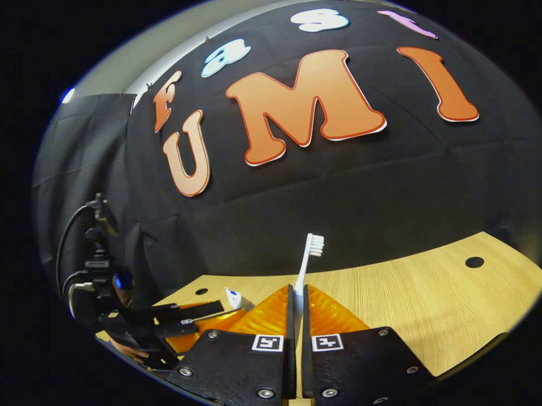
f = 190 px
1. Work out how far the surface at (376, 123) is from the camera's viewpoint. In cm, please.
Estimated at 30.0 cm.
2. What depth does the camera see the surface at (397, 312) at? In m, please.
The camera is 0.204 m from the surface at (397, 312).
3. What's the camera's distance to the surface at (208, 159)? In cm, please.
I'd estimate 54.7 cm.
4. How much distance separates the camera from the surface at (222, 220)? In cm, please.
Roughly 59.8 cm from the viewpoint.
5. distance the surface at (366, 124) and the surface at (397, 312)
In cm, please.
It comes to 43.4 cm.
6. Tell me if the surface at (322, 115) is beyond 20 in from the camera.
No.
